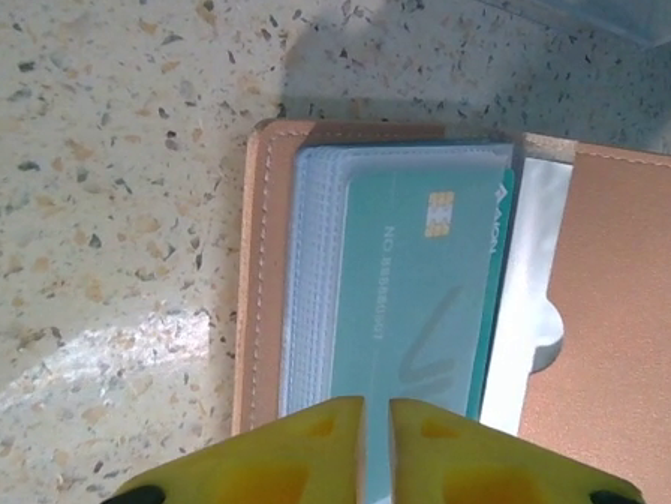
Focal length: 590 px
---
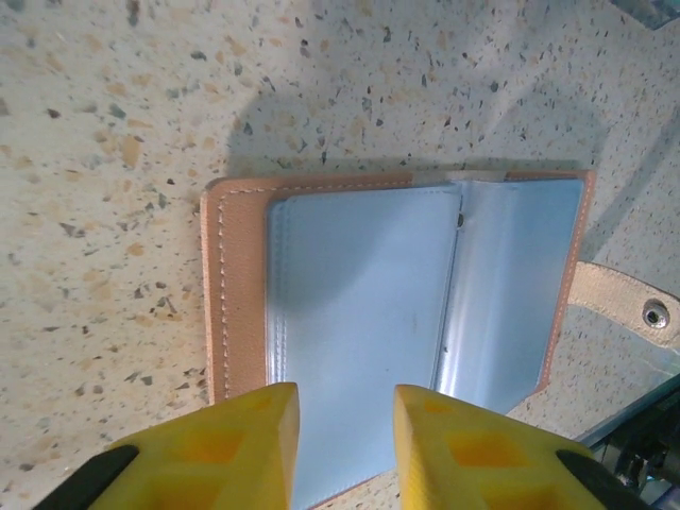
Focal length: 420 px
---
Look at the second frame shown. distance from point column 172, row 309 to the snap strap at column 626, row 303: 177 millimetres.
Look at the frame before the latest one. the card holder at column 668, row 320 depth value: 143 millimetres.
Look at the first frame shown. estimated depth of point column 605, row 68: 193 millimetres.
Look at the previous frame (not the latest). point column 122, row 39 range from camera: 100 millimetres.
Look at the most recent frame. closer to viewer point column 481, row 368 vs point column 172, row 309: Point column 172, row 309.
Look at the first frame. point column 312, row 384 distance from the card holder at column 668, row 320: 91 millimetres.
